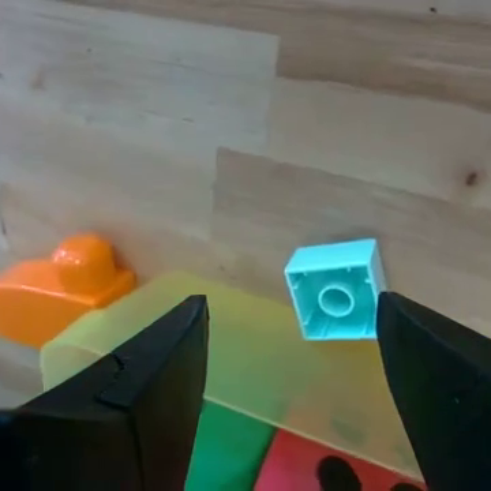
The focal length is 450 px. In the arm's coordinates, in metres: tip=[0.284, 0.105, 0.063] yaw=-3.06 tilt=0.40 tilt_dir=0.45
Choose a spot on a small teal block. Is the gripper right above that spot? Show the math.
Small teal block: pixel (333, 289)
Spot straight below the gripper: (359, 210)
Error right in the image ≈ -0.003 m
Error up in the image ≈ -0.025 m
Image right, in the arm's axes = (cos(yaw), sin(yaw)) = (cos(-3.06), sin(-3.06)) = (-0.997, -0.082)
Image up, in the arm's axes = (-sin(yaw), cos(yaw)) = (0.082, -0.997)
Move = error right × image right + error up × image up = -0.003 × (-0.997, -0.082) + (-0.025) × (0.082, -0.997) = (0.001, 0.025) m
Goal = tip + move = (0.284, 0.105) + (0.001, 0.025) = (0.285, 0.130) m
Length of the move = √(0.001² + 0.025²) = 0.025 m
Lined up (within 0.02 m)? 0.025 ≥ 0.02, so no
